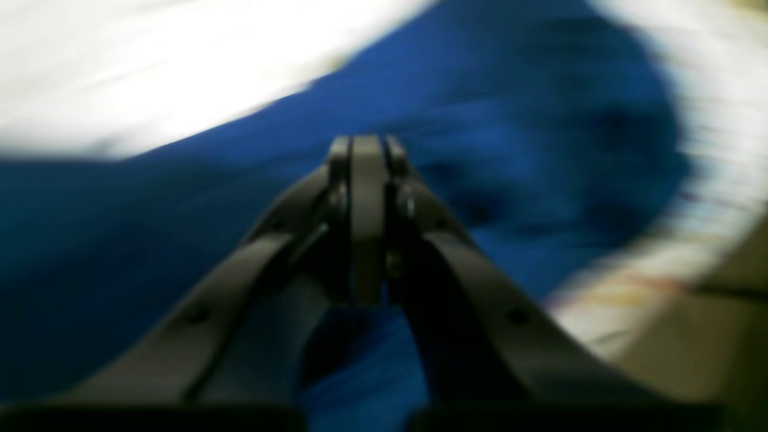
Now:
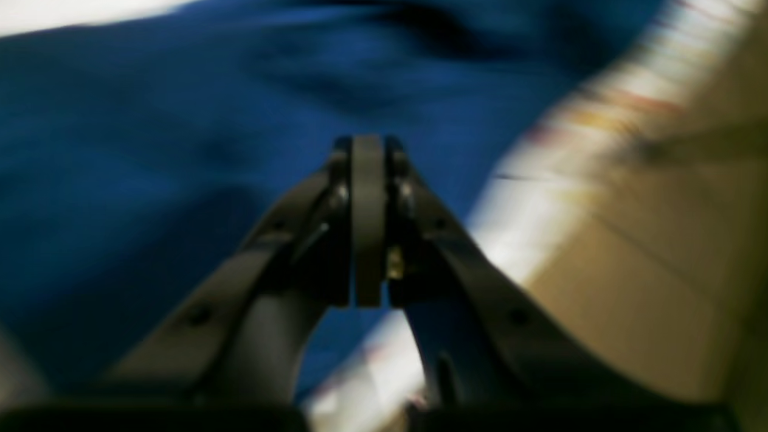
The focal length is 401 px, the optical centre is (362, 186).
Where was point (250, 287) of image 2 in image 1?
on the gripper
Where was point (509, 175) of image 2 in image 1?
hidden
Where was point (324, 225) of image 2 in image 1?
on the gripper
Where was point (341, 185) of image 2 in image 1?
on the gripper
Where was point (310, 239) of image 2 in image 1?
on the gripper
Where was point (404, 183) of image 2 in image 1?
on the gripper
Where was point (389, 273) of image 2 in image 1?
on the gripper
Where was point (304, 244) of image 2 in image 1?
on the gripper
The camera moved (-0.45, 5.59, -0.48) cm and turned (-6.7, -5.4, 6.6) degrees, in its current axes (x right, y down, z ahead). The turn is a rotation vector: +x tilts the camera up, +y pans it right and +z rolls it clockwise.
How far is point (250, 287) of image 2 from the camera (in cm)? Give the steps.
In image 1: it moves with the camera, so can't triangulate
Depth by eye: about 6.9 cm
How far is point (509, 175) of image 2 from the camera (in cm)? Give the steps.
In image 1: hidden, so can't triangulate
Depth by eye: about 19.8 cm
